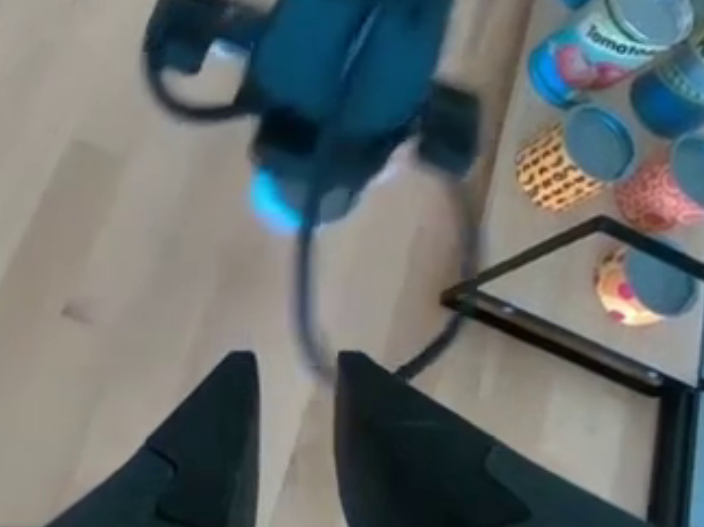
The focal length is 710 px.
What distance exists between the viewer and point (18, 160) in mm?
484

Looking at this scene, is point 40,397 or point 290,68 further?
point 40,397

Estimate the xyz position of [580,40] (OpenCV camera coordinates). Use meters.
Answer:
(0.171, -0.172, 0.585)

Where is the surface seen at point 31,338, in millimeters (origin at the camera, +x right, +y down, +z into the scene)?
(-218, 52, 452)

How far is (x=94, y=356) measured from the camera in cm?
46.7

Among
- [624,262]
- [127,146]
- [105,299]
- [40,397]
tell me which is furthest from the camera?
[624,262]

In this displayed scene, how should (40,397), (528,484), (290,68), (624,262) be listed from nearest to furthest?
(528,484), (290,68), (40,397), (624,262)

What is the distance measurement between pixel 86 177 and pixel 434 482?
485 mm

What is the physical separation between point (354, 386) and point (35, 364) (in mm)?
418

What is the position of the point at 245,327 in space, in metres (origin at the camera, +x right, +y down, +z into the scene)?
(-0.080, 0.048, 0.518)

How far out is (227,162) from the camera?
0.552 metres

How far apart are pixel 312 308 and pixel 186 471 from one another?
0.480 m

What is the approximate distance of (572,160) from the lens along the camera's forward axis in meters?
0.548

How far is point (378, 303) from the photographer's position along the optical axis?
0.568m

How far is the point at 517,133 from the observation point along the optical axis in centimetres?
61.7

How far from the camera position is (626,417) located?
2.054ft

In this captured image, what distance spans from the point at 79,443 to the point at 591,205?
1.448ft

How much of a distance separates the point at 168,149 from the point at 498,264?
257mm

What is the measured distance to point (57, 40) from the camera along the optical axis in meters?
0.523

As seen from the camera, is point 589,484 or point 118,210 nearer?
point 118,210

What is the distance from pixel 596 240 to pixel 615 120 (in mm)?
95

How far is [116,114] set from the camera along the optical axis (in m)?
0.525

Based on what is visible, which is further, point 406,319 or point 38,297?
point 406,319
